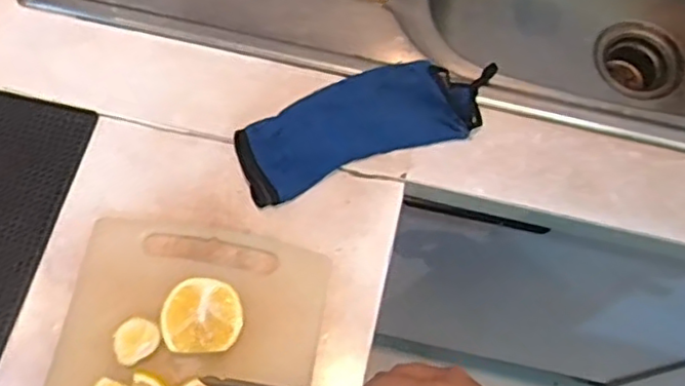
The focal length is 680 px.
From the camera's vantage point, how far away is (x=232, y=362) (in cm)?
54.8

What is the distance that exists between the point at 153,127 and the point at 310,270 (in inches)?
7.83

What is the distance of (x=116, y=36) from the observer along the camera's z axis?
64.7cm

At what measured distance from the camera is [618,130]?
632mm

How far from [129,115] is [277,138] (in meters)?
0.142

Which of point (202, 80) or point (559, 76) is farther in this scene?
point (559, 76)

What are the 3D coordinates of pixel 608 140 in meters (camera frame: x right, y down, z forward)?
(0.248, -0.049, 0.631)

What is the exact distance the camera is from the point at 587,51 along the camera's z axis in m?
0.859

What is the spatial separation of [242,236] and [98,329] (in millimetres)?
138

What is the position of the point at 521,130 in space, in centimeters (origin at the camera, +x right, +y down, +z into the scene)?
(16.5, -5.7, 62.4)

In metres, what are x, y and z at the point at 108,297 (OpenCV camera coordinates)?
(-0.194, 0.086, 0.561)

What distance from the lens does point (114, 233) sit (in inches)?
23.02

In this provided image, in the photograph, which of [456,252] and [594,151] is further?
[456,252]

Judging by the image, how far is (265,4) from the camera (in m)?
0.666

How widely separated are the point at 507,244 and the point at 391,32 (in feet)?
0.859

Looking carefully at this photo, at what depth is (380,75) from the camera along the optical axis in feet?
2.092

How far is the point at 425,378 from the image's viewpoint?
463 mm

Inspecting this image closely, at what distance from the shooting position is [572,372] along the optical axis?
1343 mm

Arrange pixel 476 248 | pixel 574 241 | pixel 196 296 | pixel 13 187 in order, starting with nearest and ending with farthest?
1. pixel 196 296
2. pixel 13 187
3. pixel 574 241
4. pixel 476 248

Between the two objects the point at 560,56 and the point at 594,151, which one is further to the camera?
the point at 560,56

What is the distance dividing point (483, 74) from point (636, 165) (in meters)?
0.165

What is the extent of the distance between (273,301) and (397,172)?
0.158 m

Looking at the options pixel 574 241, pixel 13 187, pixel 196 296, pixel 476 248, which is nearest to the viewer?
pixel 196 296
